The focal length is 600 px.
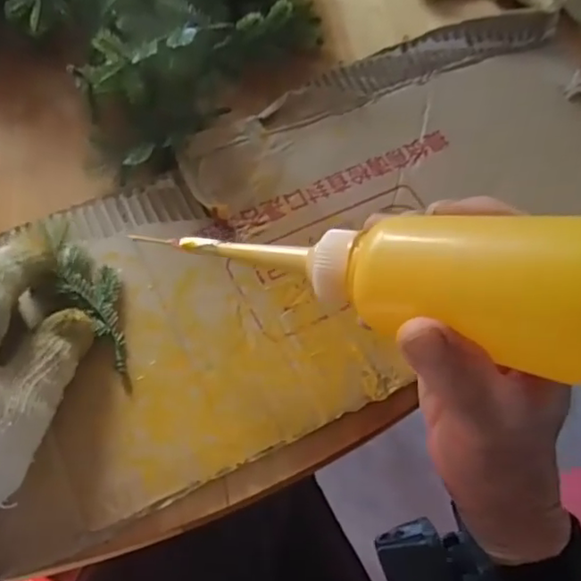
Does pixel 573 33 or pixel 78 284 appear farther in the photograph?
pixel 573 33

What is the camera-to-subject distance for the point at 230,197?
0.339 m

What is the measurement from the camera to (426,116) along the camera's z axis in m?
0.385

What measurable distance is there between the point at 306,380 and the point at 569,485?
66.3cm

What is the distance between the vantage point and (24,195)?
340 millimetres

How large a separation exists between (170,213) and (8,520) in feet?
0.581

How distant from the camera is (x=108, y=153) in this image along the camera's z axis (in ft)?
1.122

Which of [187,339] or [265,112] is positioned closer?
[187,339]

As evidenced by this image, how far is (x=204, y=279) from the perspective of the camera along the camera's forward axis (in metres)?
0.316

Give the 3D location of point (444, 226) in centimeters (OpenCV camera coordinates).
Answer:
(5.4, -2.3, 22.1)

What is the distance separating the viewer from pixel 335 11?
43.5cm

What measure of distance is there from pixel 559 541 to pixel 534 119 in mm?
251

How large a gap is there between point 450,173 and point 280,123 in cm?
10.5

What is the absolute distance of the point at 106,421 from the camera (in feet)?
0.912

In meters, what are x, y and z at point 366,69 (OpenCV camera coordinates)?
(0.047, -0.141, 0.393)

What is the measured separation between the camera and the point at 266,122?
0.367 m

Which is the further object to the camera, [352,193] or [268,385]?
[352,193]

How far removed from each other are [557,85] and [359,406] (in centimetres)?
26.0

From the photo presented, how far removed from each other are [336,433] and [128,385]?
0.348 ft

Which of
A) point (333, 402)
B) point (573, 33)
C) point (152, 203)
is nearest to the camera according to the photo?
point (333, 402)

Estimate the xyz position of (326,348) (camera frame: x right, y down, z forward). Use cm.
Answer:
(1.8, 3.0, 30.9)

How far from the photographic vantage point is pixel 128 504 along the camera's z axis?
0.863ft

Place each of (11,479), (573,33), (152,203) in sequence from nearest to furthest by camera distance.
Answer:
(11,479)
(152,203)
(573,33)
